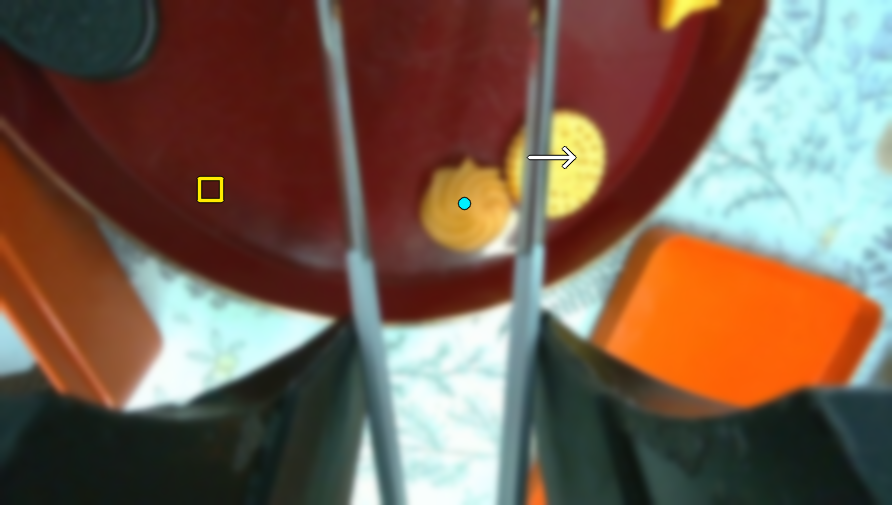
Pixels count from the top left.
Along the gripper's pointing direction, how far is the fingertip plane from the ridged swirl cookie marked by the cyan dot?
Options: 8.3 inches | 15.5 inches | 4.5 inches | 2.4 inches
2.4 inches
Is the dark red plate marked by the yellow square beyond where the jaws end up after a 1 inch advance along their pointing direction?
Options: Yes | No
Yes
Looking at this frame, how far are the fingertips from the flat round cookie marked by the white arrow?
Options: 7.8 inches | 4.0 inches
4.0 inches
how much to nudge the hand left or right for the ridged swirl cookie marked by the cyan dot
0.3 inches to the right
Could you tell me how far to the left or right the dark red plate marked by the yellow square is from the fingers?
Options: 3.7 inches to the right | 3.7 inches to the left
3.7 inches to the left
